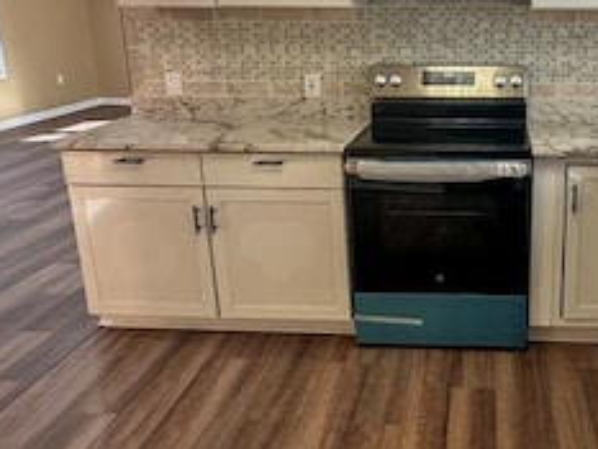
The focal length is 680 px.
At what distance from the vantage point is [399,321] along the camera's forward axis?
9.51ft

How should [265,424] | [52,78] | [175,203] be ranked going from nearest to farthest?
[265,424], [175,203], [52,78]

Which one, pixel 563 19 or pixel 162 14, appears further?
pixel 162 14

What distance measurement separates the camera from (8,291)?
4.03 m

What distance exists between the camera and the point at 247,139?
294 centimetres

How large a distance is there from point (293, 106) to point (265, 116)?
0.14 metres

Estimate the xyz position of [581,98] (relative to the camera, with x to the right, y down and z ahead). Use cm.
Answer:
(131, -58, 292)

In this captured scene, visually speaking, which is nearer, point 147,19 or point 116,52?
point 147,19

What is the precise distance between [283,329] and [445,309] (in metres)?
0.78

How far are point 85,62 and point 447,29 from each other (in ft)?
26.3

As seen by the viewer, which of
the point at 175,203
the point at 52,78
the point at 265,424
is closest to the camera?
the point at 265,424

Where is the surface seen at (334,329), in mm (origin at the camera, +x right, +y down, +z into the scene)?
(191, 470, 3139)

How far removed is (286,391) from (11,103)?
7.24 m

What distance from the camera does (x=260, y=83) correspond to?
3371mm

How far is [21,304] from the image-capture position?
3.85 m

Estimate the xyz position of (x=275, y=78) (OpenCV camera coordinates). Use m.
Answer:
(-0.08, -0.70, 3.34)

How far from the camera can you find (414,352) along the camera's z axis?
9.55 feet

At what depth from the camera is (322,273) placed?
3.01 meters

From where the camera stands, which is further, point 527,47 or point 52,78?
point 52,78

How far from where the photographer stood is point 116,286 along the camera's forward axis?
3333 millimetres

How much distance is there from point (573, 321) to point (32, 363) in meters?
2.29

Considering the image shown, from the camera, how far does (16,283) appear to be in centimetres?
413

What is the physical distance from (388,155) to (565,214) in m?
0.75
